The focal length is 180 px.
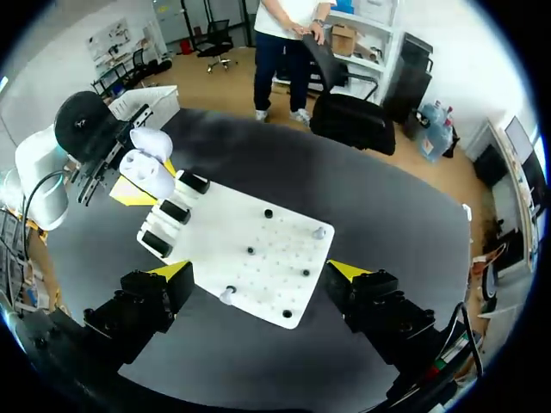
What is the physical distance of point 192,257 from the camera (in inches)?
9.74

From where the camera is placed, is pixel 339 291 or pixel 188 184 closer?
pixel 339 291

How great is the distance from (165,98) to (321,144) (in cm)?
41.0

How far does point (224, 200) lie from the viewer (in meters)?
0.288

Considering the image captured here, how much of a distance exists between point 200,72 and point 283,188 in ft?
9.919

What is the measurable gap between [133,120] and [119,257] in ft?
0.851

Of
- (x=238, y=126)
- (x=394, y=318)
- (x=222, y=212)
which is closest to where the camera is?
(x=394, y=318)

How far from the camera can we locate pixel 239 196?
29.0 cm

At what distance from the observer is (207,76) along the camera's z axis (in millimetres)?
2143

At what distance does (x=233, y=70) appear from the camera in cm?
215.2

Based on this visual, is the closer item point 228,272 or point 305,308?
point 305,308

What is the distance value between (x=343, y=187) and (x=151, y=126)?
1.551 ft

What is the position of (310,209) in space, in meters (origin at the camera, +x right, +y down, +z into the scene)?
(0.069, 0.014, 0.278)

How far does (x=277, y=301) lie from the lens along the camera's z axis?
0.214 metres

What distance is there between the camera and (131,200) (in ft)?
0.394

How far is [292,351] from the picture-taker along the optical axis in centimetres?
18.3

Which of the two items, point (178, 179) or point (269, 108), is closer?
point (178, 179)

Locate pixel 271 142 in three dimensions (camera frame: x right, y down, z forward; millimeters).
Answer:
(12, -116, 350)

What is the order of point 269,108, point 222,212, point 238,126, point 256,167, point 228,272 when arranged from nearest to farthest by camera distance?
point 228,272 → point 222,212 → point 256,167 → point 238,126 → point 269,108

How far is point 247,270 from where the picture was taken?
0.774 feet

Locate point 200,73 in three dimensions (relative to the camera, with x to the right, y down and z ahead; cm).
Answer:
(-103.6, -201.9, 223.7)

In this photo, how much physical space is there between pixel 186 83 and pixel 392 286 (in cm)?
300.1

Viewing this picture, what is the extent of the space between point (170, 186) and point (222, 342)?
0.219 m
